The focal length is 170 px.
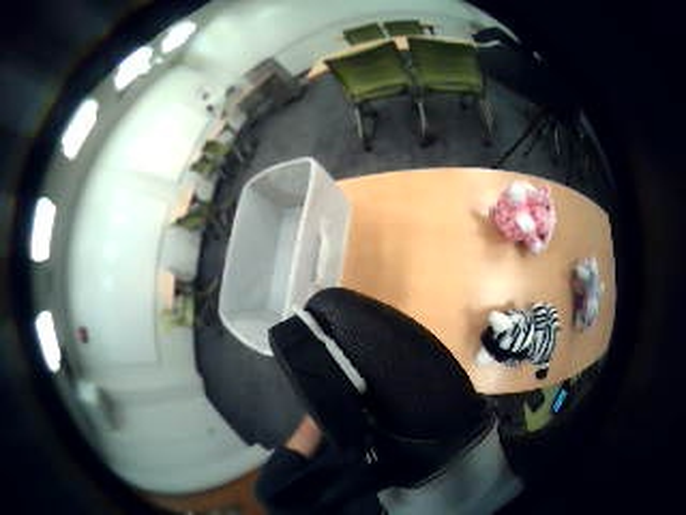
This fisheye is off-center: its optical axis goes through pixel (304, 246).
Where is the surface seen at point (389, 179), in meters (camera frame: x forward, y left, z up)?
(0.356, -0.201, 0.162)

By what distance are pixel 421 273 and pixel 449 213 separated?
13.6 cm

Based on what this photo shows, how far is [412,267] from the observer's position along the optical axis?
29.0 centimetres

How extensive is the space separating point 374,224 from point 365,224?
0.066 feet

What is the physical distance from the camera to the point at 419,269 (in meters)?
0.281

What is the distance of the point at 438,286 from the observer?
252 mm

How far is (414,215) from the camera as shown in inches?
12.07

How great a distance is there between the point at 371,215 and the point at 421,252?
13.5cm

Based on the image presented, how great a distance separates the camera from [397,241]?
1.043 ft

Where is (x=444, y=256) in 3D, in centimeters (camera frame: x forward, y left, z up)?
(25.7, -26.5, -1.9)

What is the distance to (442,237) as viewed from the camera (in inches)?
10.45

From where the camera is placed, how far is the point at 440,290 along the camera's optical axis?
0.248 meters

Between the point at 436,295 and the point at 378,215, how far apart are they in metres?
0.206

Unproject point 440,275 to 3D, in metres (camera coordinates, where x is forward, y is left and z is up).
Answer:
(0.254, -0.253, -0.055)

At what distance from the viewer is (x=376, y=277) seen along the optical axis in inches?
12.82

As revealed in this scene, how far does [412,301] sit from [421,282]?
0.040 metres

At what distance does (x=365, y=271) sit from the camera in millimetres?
342

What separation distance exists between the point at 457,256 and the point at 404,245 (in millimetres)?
110
